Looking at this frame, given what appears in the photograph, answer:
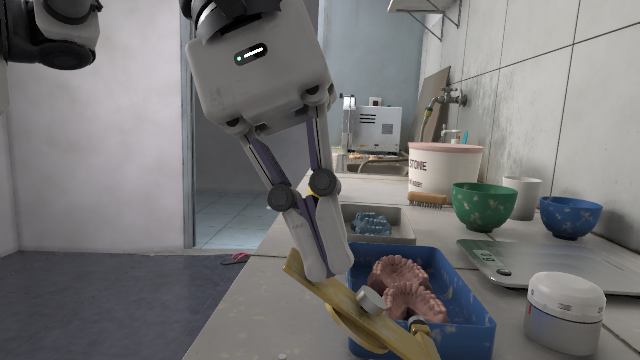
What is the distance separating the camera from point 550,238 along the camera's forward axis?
697mm

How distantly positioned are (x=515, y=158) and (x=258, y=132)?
106.6 cm

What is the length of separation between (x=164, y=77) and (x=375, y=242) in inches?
89.02

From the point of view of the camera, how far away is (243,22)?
19.5cm

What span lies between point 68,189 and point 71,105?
1.787ft

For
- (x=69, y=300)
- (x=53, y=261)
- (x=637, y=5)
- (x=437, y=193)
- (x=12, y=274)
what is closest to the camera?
(x=637, y=5)

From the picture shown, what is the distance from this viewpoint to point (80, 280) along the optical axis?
206.1cm

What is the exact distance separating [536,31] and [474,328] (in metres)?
0.999

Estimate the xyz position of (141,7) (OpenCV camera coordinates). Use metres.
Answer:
(-1.103, -1.066, 2.261)

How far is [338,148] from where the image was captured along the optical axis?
8.656ft

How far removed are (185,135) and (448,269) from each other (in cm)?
233.0

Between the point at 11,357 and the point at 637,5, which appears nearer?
the point at 637,5

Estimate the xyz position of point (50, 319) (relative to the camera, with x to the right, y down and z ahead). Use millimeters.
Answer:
(-1229, 636, 1669)

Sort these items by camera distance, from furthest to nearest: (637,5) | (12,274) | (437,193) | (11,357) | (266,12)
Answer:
(12,274) > (11,357) > (437,193) > (637,5) > (266,12)

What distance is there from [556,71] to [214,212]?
3.218m

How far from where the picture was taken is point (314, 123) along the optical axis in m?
0.198

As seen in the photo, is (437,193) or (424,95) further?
(424,95)

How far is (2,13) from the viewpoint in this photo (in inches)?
22.91

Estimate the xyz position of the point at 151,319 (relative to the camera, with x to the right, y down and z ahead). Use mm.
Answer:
(-785, 650, 1706)

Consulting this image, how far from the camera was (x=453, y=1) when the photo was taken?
6.071ft

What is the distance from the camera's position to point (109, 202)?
7.932 ft

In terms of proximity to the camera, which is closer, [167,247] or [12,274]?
[12,274]

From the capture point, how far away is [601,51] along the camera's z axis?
74.8cm
